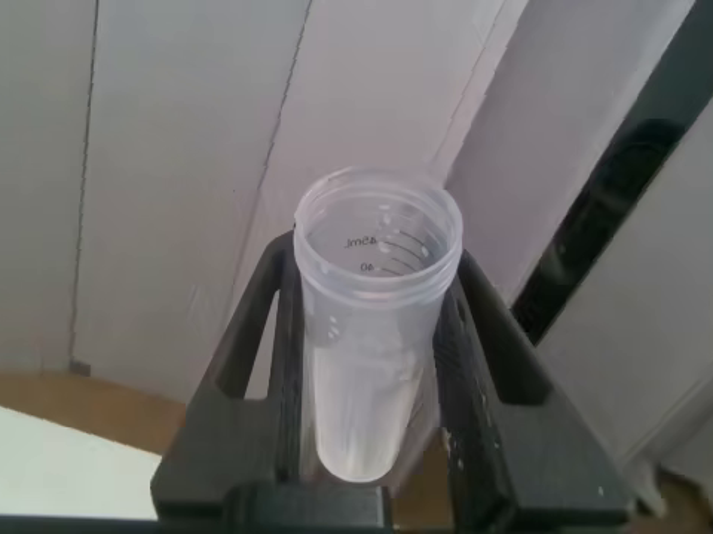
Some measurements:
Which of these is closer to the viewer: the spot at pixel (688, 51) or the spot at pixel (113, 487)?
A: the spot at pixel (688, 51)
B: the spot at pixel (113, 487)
B: the spot at pixel (113, 487)
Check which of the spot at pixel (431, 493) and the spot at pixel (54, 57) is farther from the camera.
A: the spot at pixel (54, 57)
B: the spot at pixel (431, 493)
B: the spot at pixel (431, 493)
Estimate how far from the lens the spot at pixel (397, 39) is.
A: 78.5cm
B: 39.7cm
A: 78.5cm
